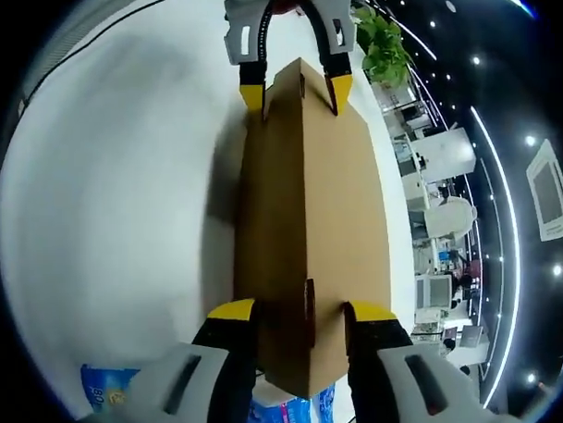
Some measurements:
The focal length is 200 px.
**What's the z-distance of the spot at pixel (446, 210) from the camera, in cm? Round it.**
approx. 181 centimetres

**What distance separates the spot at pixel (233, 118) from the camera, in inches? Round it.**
approx. 8 inches

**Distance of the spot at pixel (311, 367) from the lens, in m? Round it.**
approx. 0.08 metres

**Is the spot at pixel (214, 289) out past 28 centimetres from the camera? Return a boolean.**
false

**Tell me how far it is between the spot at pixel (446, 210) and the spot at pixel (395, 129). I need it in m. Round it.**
approx. 3.93 metres

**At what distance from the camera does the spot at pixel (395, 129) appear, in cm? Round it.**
approx. 465 centimetres

